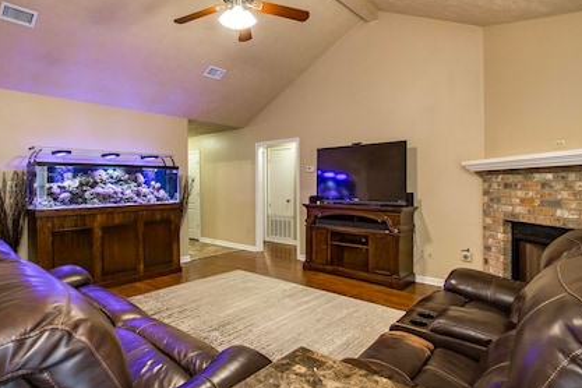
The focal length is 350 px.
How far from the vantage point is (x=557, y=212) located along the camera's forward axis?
3.35 metres

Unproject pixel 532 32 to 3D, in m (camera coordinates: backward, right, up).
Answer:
(-3.64, 2.32, 1.59)

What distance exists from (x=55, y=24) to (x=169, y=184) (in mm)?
2502

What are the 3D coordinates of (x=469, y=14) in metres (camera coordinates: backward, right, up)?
(-3.81, 1.83, 1.88)

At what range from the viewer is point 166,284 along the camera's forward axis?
434 cm

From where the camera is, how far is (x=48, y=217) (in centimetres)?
367

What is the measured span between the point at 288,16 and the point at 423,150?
107 inches

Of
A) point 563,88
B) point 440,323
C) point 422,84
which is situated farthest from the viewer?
point 422,84

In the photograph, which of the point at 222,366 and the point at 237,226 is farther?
the point at 237,226

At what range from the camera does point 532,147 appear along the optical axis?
376cm

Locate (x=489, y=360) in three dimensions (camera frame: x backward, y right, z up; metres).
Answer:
(-1.50, 0.76, -0.64)

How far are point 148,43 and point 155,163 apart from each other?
1.83m

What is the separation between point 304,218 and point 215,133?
8.82ft

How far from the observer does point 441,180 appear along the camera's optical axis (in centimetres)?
454

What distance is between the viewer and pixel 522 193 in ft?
12.1

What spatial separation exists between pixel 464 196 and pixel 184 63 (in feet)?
12.2

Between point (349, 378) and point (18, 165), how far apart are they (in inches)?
175

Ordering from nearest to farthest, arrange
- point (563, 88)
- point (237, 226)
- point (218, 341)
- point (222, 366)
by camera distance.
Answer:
point (222, 366), point (218, 341), point (563, 88), point (237, 226)

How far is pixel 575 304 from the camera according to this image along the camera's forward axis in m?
0.90

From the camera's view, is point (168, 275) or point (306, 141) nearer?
point (168, 275)

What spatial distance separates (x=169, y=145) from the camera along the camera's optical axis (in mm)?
5256

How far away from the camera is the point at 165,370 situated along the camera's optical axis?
4.68ft

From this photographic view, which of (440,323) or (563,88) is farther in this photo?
(563,88)
